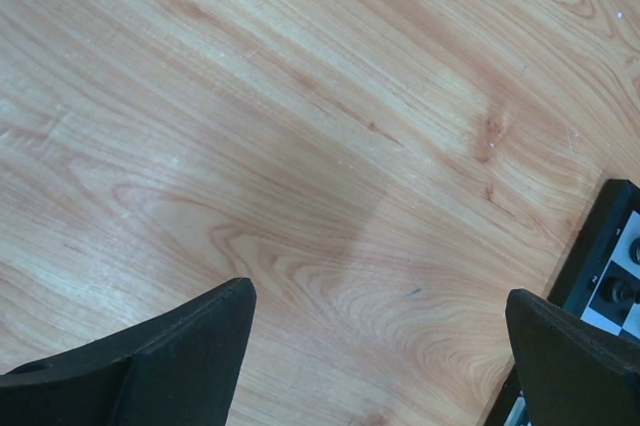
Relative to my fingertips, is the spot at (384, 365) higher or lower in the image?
lower

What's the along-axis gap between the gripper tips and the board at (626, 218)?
3.8 inches

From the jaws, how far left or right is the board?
right: 5.7 inches

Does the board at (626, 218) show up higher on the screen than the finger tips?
yes

